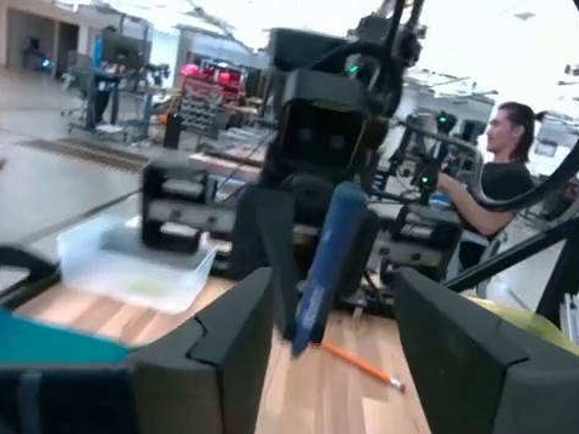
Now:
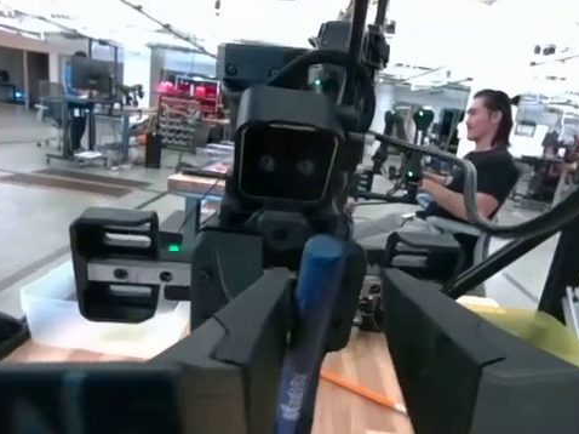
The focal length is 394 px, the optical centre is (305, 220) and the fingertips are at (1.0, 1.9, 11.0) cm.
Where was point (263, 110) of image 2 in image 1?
[306, 90]
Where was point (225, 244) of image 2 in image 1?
[264, 198]
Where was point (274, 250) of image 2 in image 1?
[304, 208]
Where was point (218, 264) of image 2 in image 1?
[257, 214]
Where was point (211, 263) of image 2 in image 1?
[251, 213]
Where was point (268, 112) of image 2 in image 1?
[310, 91]
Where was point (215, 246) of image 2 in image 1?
[255, 199]
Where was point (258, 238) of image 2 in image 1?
[292, 196]
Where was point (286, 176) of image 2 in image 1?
[319, 147]
